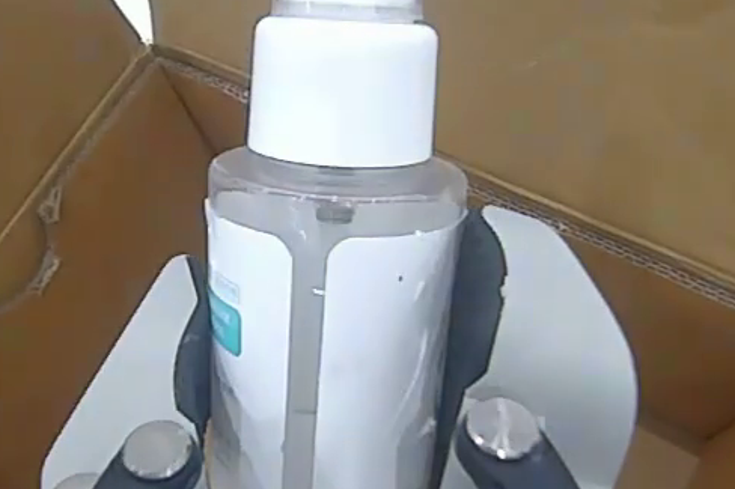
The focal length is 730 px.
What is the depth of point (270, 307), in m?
0.103
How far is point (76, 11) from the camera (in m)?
0.280
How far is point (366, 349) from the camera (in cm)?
10.4
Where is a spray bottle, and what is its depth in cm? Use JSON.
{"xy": [335, 217], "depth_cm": 9.7}
